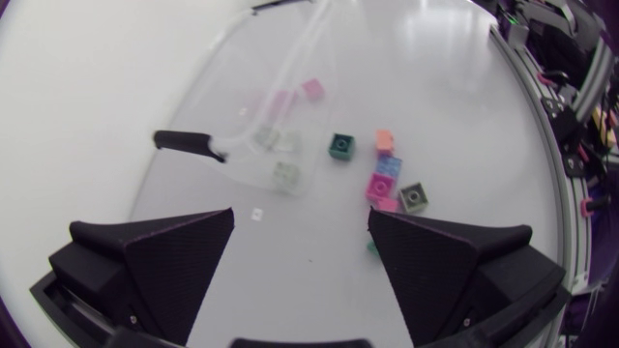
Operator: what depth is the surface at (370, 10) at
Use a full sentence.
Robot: In camera coordinates, the surface at (370, 10) has a depth of 53.4 centimeters.
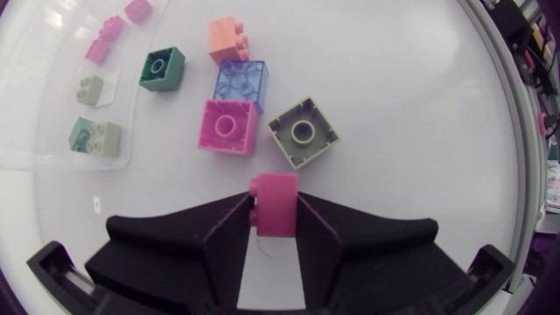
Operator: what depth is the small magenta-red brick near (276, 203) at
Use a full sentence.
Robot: In camera coordinates, the small magenta-red brick near (276, 203) has a depth of 9.6 centimeters.
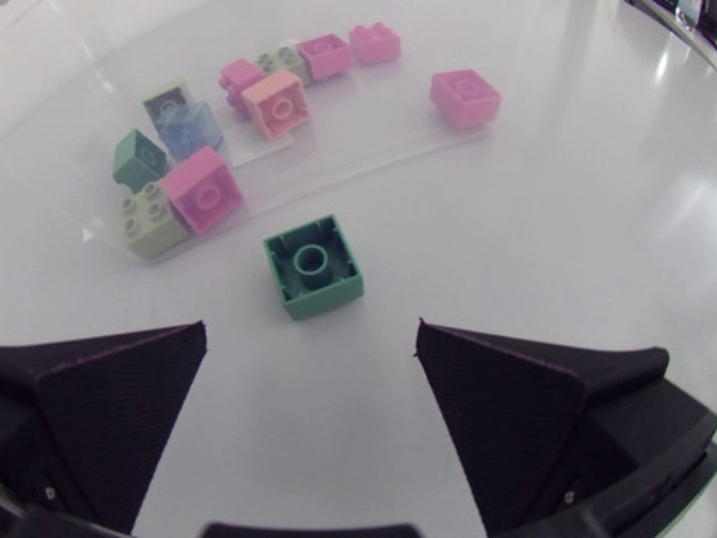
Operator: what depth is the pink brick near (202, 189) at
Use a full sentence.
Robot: In camera coordinates, the pink brick near (202, 189) has a depth of 14.1 centimeters.
